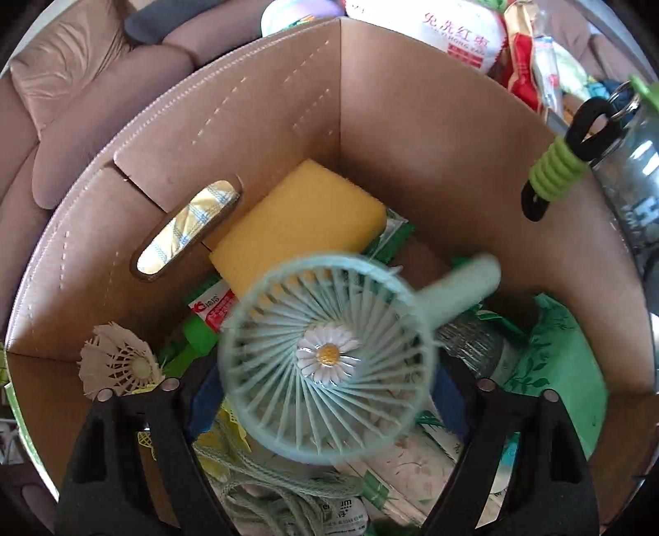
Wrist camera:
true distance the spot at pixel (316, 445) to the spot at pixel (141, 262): 129 millimetres
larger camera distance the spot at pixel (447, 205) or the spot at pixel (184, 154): the spot at pixel (447, 205)
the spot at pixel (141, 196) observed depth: 92 millimetres
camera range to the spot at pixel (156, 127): 75 millimetres
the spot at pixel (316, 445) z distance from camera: 68 millimetres
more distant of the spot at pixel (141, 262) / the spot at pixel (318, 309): the spot at pixel (141, 262)
